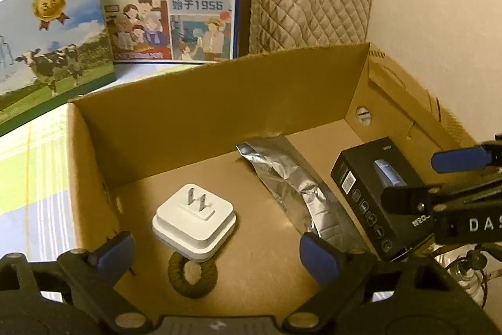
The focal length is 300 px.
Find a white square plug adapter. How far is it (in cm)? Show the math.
Location: (194, 222)
Opposite edges: (163, 203), (224, 240)
Apparent size = sqrt((224 - 163)^2 + (240 - 203)^2) = 71 px
Physical size: about 6.3 cm
Distance from the camera = focal length * physical size / apparent size = 300 * 6.3 / 71 = 26.6 cm
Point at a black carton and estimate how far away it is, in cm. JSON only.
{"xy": [372, 167], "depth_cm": 28.3}
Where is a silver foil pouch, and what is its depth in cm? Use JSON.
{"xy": [304, 197], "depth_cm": 24.6}
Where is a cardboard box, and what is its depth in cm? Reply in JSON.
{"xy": [32, 47], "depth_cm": 31.4}
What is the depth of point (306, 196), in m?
0.246
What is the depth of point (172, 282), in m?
0.249
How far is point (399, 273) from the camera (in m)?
0.077
